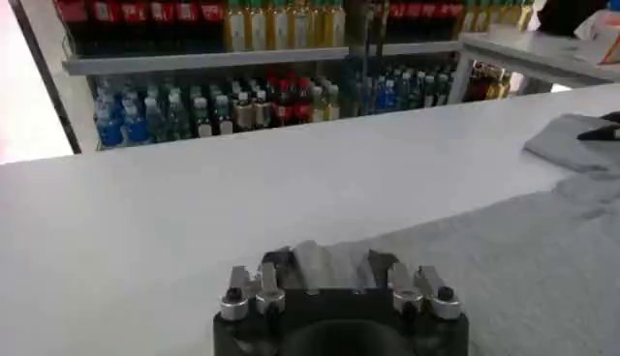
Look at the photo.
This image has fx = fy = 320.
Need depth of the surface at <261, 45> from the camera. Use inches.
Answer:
roughly 41.7in
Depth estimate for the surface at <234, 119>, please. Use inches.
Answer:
roughly 45.5in
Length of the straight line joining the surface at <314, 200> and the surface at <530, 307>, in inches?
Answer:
roughly 7.0in
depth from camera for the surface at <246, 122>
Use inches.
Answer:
roughly 45.5in
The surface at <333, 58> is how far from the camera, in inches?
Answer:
roughly 45.9in
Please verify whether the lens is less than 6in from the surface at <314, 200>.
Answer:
no
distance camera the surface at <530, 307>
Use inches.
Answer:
roughly 8.1in
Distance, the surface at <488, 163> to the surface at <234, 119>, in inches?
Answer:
roughly 37.4in
